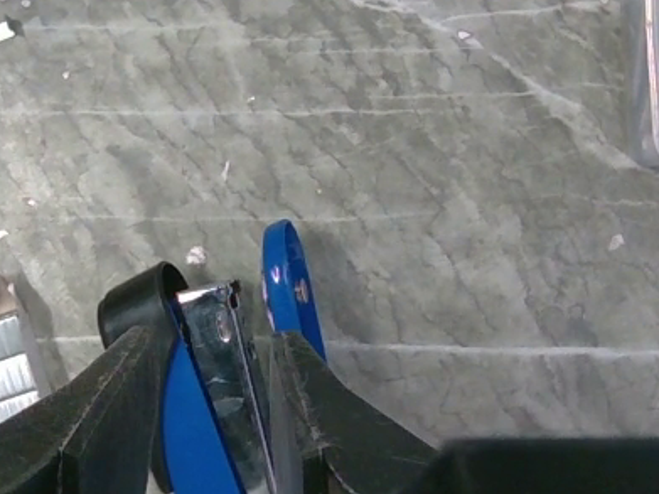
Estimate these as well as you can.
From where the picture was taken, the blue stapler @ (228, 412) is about 21.4 cm away.
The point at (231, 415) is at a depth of 21.4 cm.
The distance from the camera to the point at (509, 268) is 23.6 cm.
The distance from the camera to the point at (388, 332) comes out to 23.7 cm.
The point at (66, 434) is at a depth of 8.5 cm.
